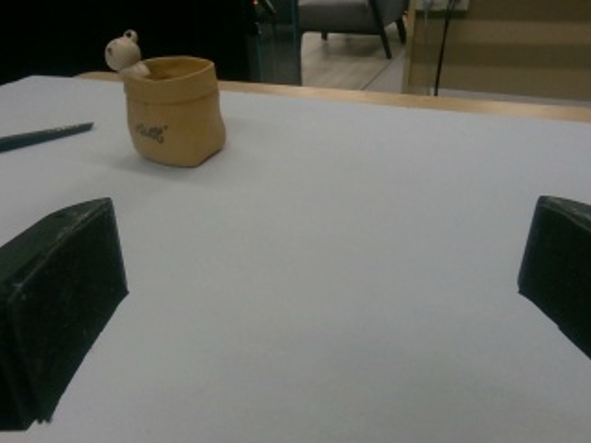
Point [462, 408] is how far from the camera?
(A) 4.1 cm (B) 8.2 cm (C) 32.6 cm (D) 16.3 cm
D
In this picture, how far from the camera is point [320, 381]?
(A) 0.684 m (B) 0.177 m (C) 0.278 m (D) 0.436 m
B
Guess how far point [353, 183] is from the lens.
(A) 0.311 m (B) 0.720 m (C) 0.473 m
A
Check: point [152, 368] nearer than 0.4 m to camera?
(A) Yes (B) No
A
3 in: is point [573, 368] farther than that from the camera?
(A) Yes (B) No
A
